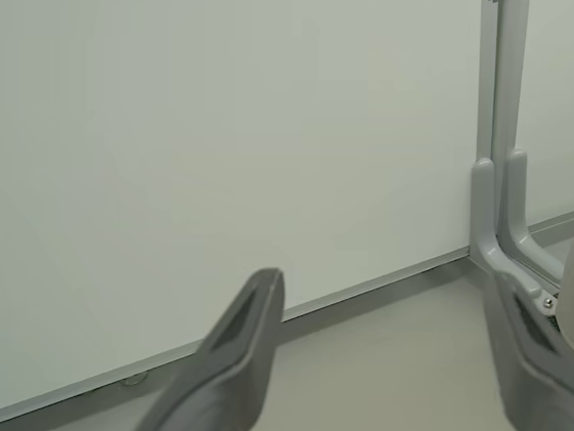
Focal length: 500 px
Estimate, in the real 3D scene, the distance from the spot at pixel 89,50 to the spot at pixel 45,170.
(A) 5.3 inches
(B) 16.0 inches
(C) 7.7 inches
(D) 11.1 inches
A
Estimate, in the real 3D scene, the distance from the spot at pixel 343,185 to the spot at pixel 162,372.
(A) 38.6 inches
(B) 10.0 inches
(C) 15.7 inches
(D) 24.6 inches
C
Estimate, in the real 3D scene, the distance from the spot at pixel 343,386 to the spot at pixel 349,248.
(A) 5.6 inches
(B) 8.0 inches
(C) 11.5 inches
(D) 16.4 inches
B
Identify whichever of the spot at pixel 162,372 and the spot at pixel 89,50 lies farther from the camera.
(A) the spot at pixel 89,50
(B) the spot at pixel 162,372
B
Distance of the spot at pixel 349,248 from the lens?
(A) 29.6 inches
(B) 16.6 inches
A
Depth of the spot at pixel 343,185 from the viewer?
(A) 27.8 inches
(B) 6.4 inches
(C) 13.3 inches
A
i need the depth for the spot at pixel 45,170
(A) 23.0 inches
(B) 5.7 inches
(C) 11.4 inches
A
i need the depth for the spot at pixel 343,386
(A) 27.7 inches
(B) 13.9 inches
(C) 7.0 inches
A
